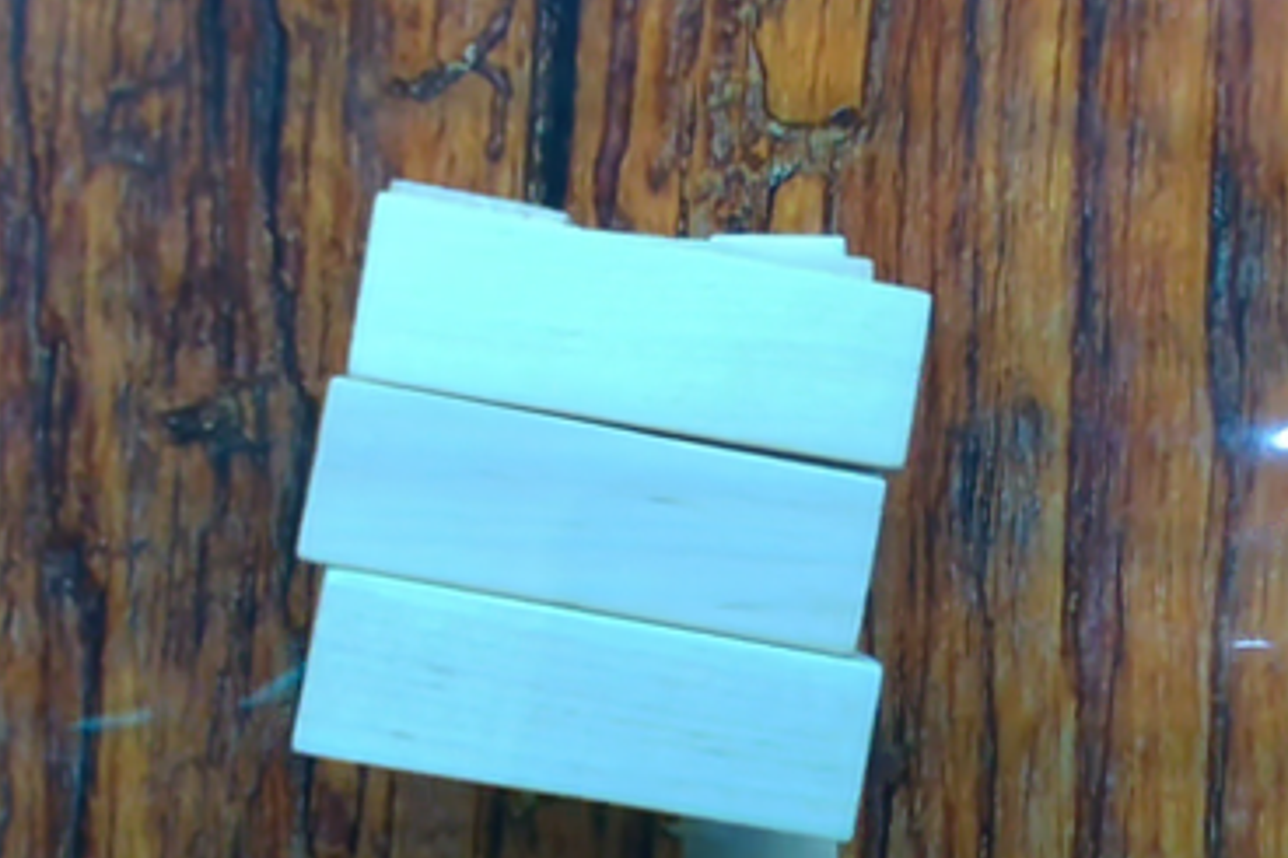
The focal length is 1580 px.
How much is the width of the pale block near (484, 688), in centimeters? About 2.4 cm.
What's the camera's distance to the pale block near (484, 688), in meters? About 0.211 m.
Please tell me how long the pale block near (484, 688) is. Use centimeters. About 7.5 cm.
